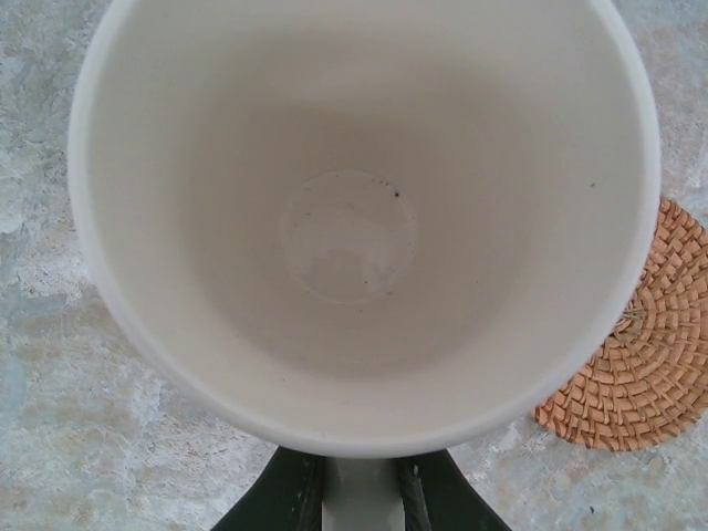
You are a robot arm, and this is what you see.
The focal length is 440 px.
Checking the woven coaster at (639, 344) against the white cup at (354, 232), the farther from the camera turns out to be the woven coaster.
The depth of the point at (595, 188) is 7 cm.
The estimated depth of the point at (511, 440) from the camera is 17 cm.
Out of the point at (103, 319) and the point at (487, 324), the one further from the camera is the point at (103, 319).
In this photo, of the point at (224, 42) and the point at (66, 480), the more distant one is the point at (66, 480).
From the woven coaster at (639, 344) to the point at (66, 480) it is 23 cm.
